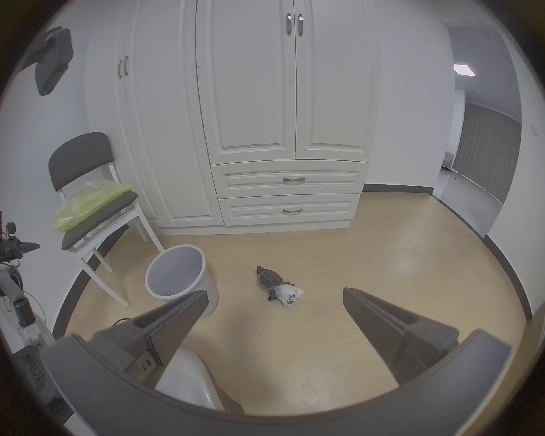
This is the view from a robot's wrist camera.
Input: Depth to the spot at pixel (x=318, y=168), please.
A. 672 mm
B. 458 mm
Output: A
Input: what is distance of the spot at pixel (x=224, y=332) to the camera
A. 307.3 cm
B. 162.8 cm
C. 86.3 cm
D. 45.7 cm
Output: D
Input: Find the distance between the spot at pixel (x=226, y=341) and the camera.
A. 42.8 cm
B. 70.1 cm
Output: A
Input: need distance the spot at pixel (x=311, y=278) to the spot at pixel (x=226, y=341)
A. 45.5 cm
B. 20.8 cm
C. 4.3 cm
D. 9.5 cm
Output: A
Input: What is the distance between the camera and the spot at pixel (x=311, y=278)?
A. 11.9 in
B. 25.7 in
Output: B
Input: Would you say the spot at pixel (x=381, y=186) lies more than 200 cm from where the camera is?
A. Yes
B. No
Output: B
